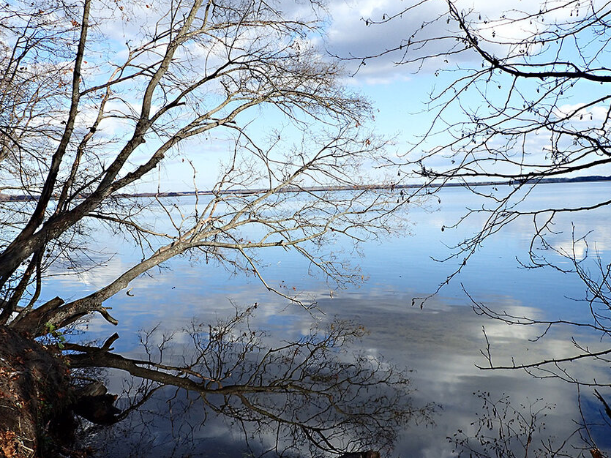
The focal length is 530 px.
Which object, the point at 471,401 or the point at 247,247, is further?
the point at 247,247

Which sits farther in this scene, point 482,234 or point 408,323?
point 408,323

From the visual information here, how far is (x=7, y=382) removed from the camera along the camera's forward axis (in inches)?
257

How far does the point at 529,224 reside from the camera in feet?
130

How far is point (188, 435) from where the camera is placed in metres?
9.10

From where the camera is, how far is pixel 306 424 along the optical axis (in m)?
9.67

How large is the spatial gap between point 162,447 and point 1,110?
808 centimetres

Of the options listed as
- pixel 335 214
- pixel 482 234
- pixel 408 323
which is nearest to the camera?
pixel 482 234

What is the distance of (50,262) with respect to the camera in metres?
13.7

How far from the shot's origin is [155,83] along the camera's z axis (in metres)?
12.2

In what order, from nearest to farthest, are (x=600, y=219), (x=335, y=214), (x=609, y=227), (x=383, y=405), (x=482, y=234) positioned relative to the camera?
(x=482, y=234) < (x=383, y=405) < (x=335, y=214) < (x=609, y=227) < (x=600, y=219)

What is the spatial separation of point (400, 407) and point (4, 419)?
7230 millimetres

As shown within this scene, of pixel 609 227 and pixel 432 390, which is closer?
pixel 432 390

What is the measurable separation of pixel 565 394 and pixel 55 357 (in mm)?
10148

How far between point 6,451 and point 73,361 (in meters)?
7.21

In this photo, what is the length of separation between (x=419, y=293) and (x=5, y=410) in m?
16.4

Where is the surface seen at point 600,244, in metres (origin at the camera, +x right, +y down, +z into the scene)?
(12.97, 0.74, 24.72)

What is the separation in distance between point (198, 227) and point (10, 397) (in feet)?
24.2

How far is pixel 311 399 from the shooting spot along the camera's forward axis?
10833mm

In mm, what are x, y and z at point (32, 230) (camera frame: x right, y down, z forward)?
(-5644, 37, 10673)

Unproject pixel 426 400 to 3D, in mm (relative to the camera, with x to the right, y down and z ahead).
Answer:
(2403, 3447, 10761)

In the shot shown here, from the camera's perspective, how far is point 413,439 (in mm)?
9233

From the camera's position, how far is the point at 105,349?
509 inches
